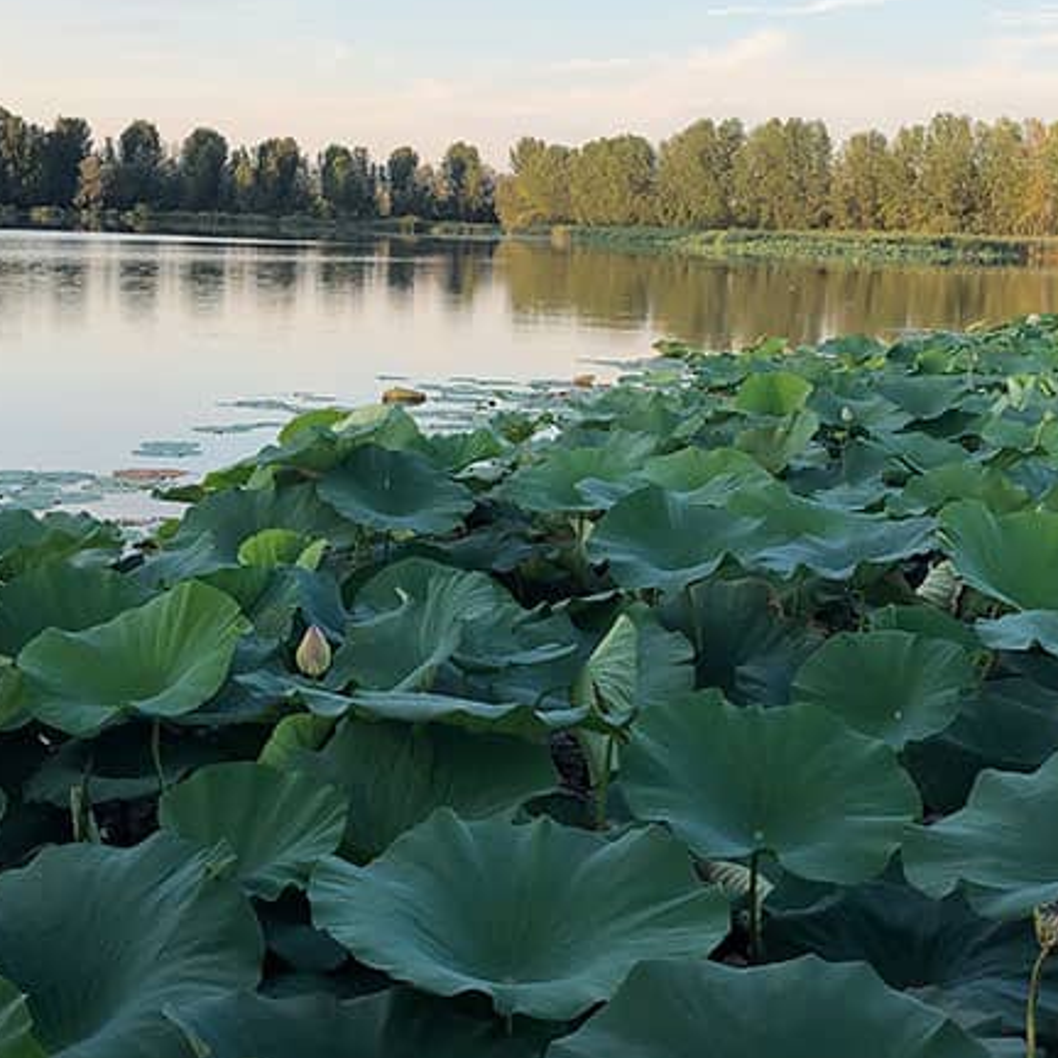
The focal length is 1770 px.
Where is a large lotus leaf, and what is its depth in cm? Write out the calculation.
Pixel: (517, 909)
Edges: (312, 909), (728, 914)
Size in pixels = √((728 − 312)² + (914 − 909)²) = 416 px
True size ≈ 47.0 cm
Distance from the camera = focal length × true size / size in pixels = 1770 × 47.0 / 416 = 200.0 cm
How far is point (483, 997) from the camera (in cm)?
199.5
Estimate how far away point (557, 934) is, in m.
2.00
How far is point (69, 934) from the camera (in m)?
2.01
